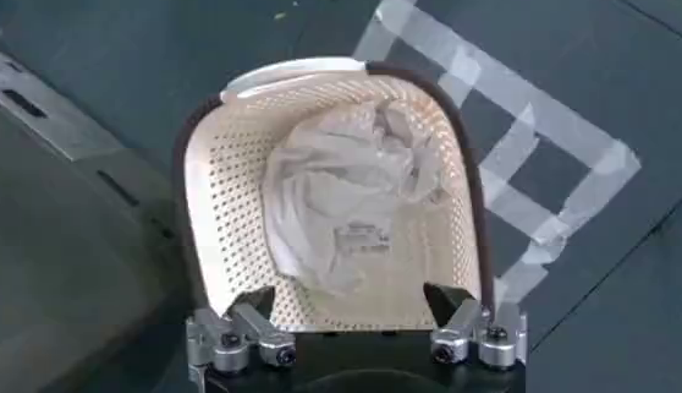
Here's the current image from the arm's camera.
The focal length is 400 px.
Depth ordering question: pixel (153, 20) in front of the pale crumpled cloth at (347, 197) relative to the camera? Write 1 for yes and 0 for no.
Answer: 0
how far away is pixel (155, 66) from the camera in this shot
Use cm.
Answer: Approx. 56.5 cm
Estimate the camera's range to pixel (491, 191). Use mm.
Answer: Approx. 466 mm
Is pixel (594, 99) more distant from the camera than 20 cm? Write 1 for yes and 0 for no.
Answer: 1
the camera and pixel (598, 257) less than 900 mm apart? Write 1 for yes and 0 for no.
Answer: 1
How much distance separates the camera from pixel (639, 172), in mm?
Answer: Approx. 430 mm
